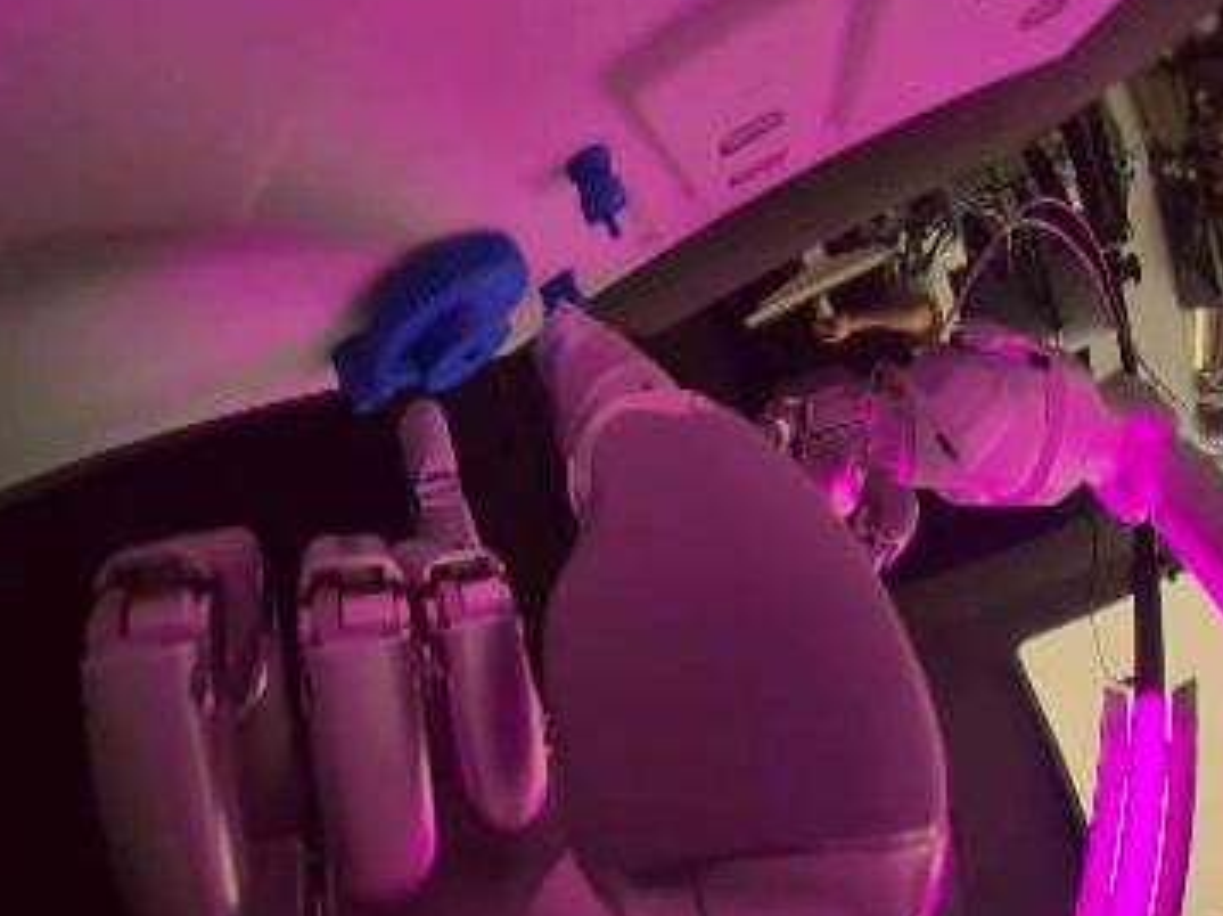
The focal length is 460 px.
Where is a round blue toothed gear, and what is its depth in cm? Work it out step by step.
Position in the image: (452, 302)
Edges: (349, 395), (518, 250)
Span in pixels = √((518 − 349)² + (395 − 250)²) = 223 px
Physical span ≈ 7.5 cm
Distance = focal length × physical span / span in pixels = 460 × 7.5 / 223 = 15.5 cm
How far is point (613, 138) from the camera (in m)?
0.118
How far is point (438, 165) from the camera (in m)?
0.096
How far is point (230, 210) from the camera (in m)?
0.071
